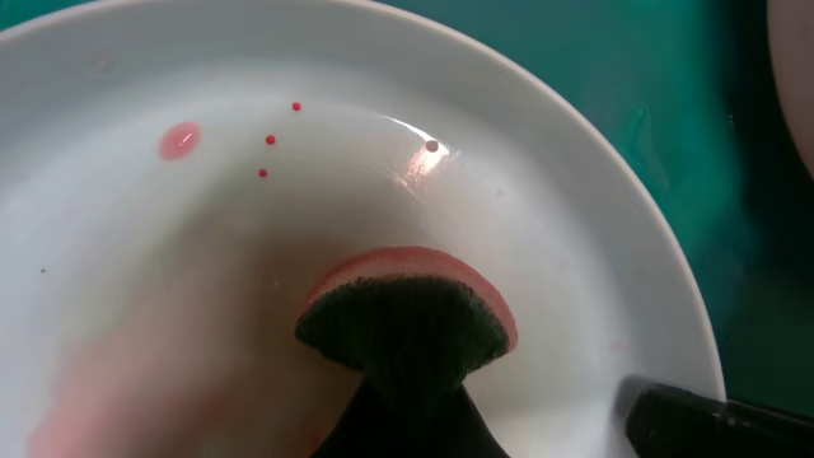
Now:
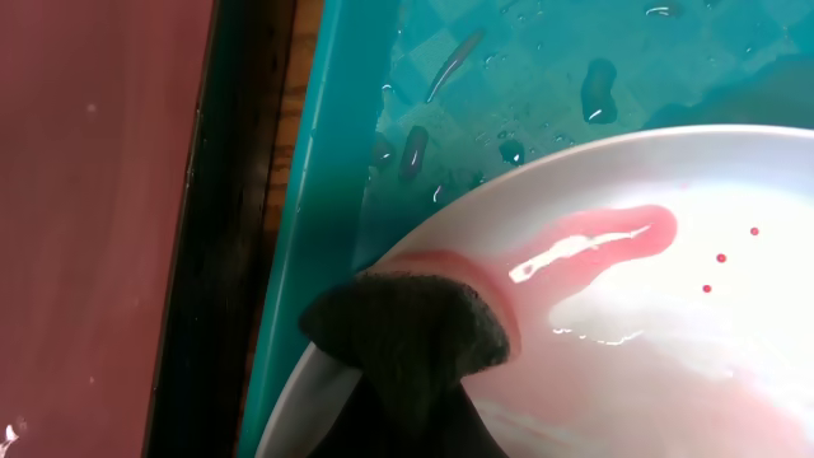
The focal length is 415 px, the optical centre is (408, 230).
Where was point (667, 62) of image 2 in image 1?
out of view
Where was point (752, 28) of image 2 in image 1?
out of view
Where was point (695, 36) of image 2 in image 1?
out of view
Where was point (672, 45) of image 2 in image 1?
out of view
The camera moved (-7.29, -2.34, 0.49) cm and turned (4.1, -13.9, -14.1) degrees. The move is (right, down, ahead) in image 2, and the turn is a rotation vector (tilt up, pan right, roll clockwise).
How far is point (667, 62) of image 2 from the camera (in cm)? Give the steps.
In image 1: out of view, so can't triangulate
Depth ≈ 9.4 cm
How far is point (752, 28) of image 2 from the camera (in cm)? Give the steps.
In image 1: out of view, so can't triangulate
Depth ≈ 9.3 cm
